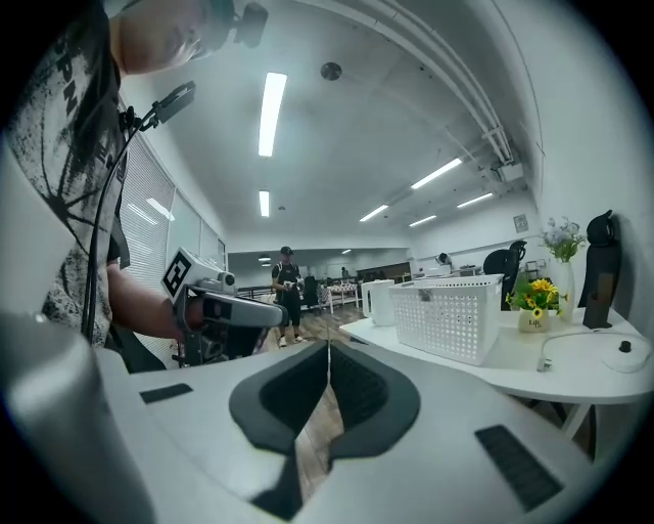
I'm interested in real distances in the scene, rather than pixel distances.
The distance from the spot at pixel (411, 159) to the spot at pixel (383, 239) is 3.3 m.
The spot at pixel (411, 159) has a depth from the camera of 3.2 m.
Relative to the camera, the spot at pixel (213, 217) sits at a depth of 3.3 m.
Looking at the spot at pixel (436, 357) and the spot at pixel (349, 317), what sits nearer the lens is the spot at pixel (436, 357).
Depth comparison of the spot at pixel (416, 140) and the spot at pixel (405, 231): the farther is the spot at pixel (405, 231).
